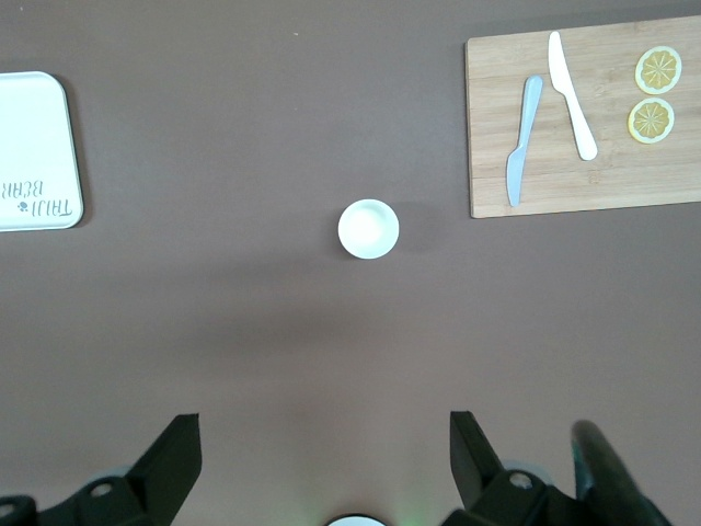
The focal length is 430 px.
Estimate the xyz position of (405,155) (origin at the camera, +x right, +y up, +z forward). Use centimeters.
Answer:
(7.5, 15.6, 60.2)

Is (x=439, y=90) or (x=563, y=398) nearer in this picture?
(x=439, y=90)

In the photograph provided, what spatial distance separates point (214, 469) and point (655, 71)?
2.888ft

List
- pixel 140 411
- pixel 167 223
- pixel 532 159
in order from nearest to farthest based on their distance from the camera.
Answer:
pixel 532 159
pixel 167 223
pixel 140 411

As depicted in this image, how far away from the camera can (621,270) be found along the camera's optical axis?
2.018ft

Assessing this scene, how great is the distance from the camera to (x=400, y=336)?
646mm

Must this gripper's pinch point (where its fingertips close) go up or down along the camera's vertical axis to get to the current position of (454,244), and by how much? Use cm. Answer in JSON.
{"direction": "up", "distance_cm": 8.9}

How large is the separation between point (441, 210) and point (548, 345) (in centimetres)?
26.2

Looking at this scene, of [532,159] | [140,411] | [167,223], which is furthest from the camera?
[140,411]

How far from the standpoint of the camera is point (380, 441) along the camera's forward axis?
0.677 metres

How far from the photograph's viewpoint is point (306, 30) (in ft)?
1.899

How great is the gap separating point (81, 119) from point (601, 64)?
731 millimetres

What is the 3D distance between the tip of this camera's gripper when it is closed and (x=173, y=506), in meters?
0.059

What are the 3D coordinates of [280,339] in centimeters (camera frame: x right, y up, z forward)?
(-11.1, -11.5, 65.5)

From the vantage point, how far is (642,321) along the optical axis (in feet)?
2.055

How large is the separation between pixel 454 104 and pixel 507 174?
123mm

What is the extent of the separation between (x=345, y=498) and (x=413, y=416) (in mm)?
183

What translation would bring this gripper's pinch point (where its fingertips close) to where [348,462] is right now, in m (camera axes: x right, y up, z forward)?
(0.004, -0.262, 0.522)

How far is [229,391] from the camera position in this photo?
2.208 feet

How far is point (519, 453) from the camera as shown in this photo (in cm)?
67.0

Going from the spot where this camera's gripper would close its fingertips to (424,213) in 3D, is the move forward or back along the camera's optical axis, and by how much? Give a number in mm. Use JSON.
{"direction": "forward", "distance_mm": 451}

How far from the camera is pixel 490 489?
0.104 metres

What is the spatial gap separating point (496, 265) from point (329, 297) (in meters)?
0.252

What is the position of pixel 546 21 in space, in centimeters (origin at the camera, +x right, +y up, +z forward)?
(26.0, 32.8, 56.5)

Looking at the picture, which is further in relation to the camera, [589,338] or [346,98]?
[589,338]

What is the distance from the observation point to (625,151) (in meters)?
0.578

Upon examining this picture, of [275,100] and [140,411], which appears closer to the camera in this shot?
[275,100]
